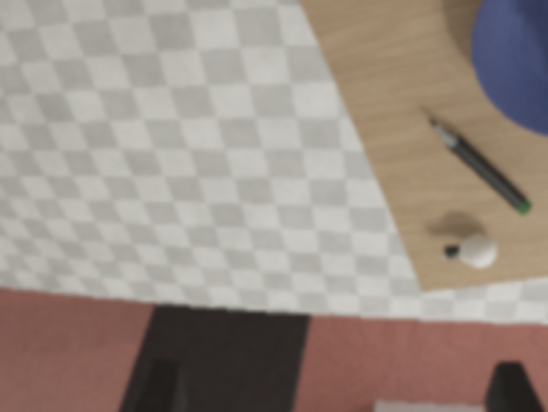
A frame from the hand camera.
[request] Determine whether the bulb @ 472,251 or point 469,342 is closer to the camera. Answer in a sentence.
[reply] The closer one is the bulb @ 472,251.
[request] Determine whether the marker @ 484,169 or point 114,396 is closer to the camera. Answer in a sentence.
[reply] The closer one is the marker @ 484,169.
[request] Determine whether point 15,106 or point 410,367 is closer to the camera. Answer in a sentence.
[reply] The closer one is point 15,106.
[request] the camera and point 444,234 less than 30 inches apart? Write 1 for yes and 0 for no.
[reply] 1
[request] Say how far the marker @ 484,169 is from the bulb @ 472,251. Answer in a sentence.
[reply] It comes to 3.4 inches.
